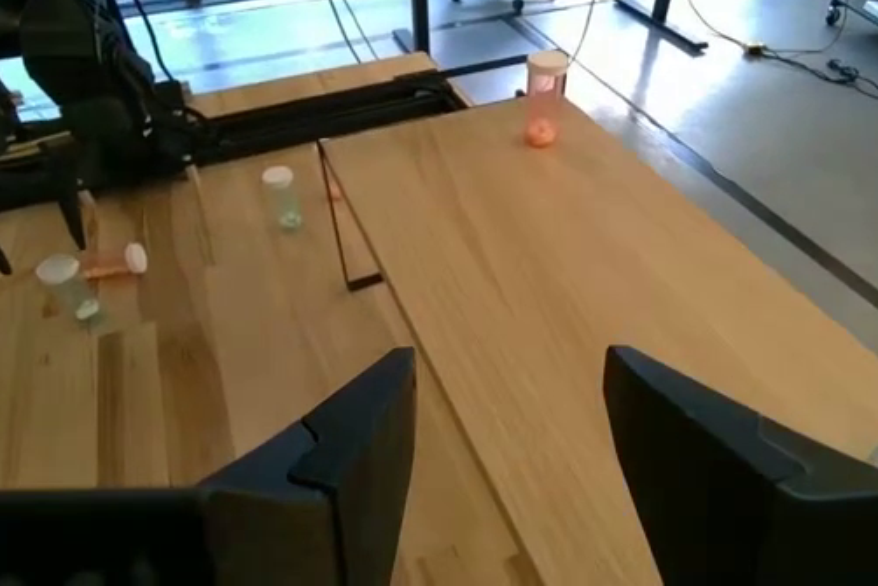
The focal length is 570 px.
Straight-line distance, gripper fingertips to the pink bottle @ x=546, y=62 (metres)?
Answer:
About 0.30 m.
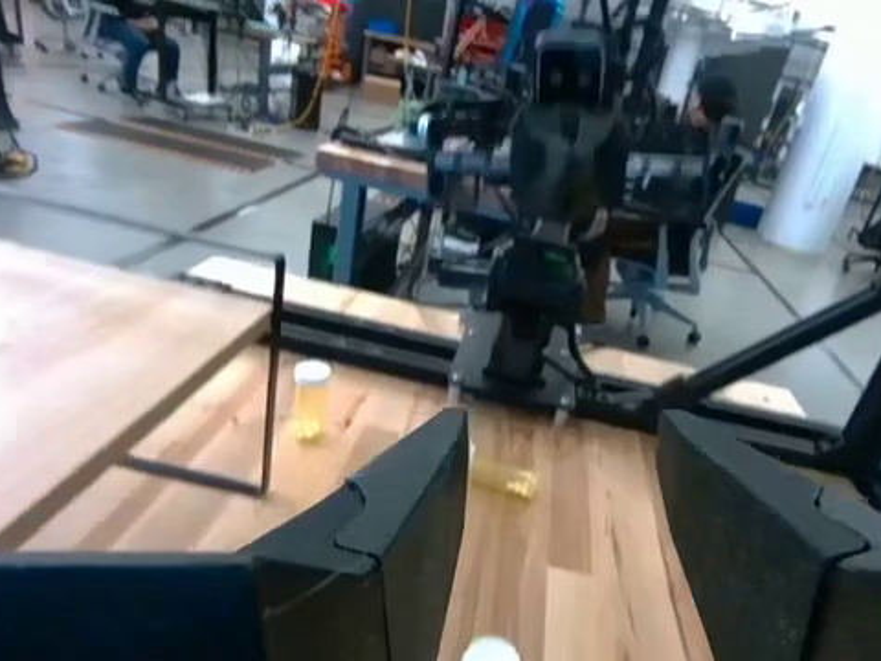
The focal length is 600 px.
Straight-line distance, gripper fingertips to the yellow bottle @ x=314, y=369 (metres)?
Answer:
About 0.39 m.
